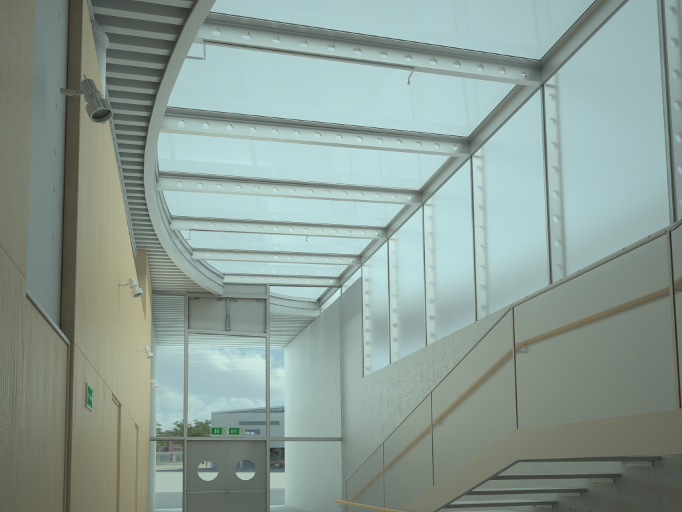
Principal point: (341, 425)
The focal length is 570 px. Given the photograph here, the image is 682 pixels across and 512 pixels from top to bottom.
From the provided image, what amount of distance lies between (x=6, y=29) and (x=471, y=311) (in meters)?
7.25

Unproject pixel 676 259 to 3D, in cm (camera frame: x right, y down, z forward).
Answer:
(184, -91, 311)

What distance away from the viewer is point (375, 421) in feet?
40.1

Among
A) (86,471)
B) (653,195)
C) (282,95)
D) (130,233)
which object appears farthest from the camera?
(130,233)

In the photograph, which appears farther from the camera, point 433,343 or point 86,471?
point 433,343

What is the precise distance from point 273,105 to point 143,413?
5.60 meters

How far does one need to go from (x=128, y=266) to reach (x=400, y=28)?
155 inches

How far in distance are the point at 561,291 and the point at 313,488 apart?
1086 cm

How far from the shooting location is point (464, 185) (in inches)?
339

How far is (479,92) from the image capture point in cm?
725

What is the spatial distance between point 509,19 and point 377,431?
24.8ft

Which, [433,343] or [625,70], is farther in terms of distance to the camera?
[433,343]

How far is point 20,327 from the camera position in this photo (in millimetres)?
1980

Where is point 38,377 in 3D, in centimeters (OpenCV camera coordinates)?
(-128, -20, 240)

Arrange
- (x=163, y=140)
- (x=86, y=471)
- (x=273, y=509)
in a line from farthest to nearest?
(x=273, y=509)
(x=163, y=140)
(x=86, y=471)

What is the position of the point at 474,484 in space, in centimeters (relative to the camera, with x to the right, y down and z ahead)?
(121, 53, 512)

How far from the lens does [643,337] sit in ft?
10.9

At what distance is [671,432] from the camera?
3.10 meters

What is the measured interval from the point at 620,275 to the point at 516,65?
4.66 m

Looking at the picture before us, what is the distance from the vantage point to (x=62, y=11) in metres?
3.02

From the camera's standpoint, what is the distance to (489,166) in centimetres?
793

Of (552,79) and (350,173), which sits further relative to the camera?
(350,173)

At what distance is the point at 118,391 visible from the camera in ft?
18.3
